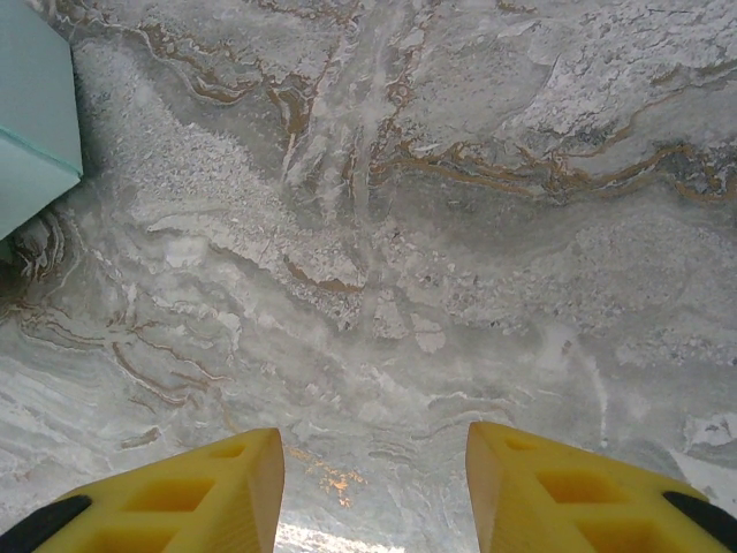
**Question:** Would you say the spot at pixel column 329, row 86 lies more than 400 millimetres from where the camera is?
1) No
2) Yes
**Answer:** 1

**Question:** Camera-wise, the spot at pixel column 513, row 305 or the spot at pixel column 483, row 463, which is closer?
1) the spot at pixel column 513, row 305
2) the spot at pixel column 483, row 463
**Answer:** 2

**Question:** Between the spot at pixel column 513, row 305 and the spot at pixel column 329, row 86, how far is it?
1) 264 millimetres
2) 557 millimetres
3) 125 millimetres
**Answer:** 3

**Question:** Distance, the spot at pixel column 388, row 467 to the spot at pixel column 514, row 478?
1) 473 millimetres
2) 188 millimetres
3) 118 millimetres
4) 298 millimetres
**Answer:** 3

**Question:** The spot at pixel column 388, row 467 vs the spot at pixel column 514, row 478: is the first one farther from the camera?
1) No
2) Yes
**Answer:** 2

